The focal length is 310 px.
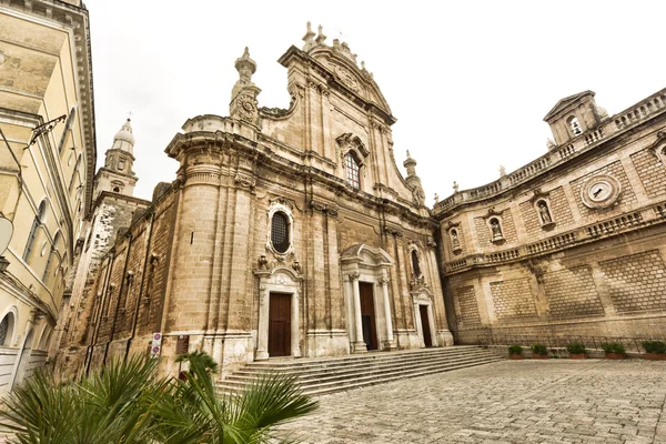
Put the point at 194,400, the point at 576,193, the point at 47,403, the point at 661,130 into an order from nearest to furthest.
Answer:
the point at 47,403 → the point at 194,400 → the point at 661,130 → the point at 576,193

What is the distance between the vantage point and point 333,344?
13.6m

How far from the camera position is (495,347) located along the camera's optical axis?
1711 cm

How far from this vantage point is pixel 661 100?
1395 cm

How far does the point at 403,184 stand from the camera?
2267cm

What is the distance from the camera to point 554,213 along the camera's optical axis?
1702 cm

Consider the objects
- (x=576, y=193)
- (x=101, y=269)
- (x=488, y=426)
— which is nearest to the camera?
(x=488, y=426)

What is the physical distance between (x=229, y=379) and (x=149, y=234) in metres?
9.33

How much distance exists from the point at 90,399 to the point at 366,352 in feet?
45.5

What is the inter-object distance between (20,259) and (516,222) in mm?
22933

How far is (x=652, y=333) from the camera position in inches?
507

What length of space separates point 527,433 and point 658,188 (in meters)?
15.1

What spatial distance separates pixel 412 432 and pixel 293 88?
17.3 m

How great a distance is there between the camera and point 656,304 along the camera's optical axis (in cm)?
1295

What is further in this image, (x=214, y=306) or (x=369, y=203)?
(x=369, y=203)

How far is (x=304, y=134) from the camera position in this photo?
17141mm

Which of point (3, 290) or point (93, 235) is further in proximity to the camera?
point (93, 235)

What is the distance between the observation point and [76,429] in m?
1.80

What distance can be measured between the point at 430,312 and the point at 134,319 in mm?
16197

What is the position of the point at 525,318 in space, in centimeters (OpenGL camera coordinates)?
(1060, -528, -1703)

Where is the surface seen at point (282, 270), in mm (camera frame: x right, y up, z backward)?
(-2170, -2075, -13297)

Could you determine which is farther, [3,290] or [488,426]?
[3,290]

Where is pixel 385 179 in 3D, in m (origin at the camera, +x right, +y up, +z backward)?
(3.58, 2.90, -21.03)
